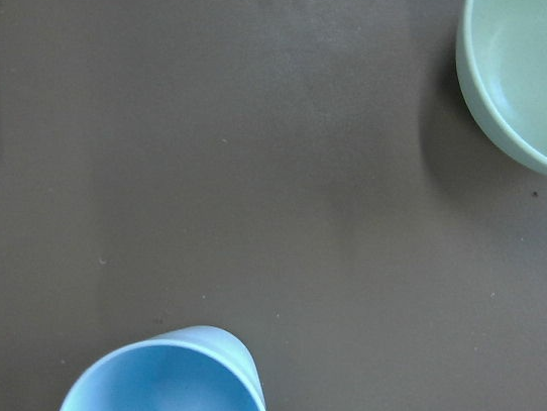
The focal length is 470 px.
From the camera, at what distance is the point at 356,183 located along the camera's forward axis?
0.823 feet

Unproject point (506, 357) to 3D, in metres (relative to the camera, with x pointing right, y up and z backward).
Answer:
(0.123, -0.080, -0.242)

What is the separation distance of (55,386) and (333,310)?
0.153m

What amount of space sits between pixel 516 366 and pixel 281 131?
0.176 m

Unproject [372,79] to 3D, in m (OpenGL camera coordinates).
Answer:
(0.054, 0.069, -0.255)

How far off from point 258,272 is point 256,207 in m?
0.035

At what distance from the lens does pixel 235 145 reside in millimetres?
254

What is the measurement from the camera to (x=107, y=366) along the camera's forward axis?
6.68 inches

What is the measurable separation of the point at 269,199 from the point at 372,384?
0.112 m

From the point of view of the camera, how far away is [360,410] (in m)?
0.241

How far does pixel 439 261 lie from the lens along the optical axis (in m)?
0.246

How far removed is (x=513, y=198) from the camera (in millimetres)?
248

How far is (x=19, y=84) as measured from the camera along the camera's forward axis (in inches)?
10.23

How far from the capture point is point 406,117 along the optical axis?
0.830ft

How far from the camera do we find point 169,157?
255 mm

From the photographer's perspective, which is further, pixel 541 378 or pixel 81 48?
pixel 81 48

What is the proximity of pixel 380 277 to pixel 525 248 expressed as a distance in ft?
0.257

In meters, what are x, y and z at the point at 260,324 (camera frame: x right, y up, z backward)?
(-0.007, -0.063, -0.246)

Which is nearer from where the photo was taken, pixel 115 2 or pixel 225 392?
pixel 225 392

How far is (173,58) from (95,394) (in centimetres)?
17.3
